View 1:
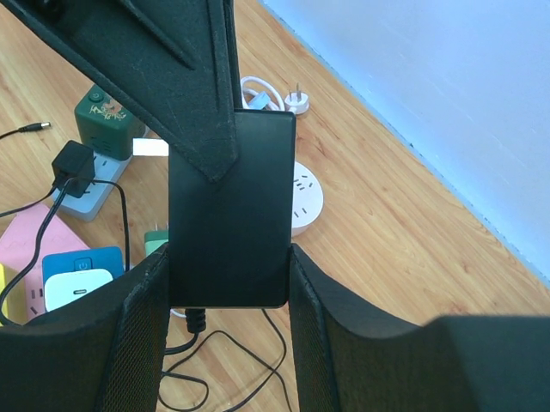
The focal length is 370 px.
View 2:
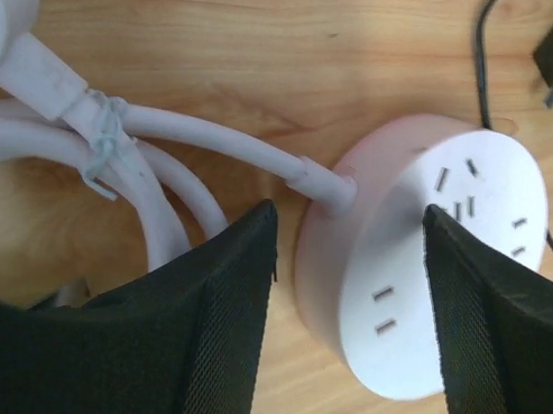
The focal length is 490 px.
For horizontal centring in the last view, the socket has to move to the left.
